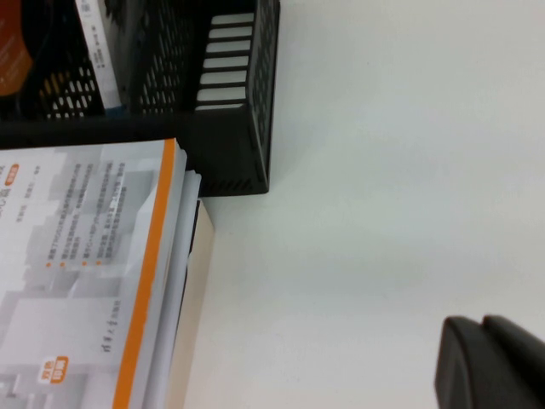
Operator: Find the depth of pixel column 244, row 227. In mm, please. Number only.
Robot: 393
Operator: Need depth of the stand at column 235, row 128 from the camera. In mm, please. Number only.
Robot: 349
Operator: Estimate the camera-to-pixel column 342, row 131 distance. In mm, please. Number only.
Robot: 440
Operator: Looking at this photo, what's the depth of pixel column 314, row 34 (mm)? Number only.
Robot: 522
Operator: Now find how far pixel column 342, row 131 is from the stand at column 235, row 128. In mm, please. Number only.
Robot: 127
